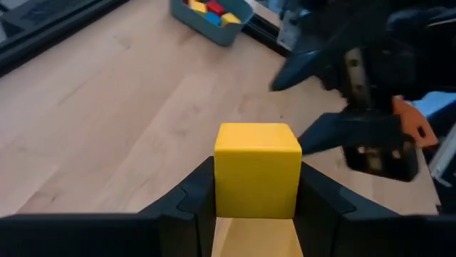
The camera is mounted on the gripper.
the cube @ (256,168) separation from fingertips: 3.1 cm.
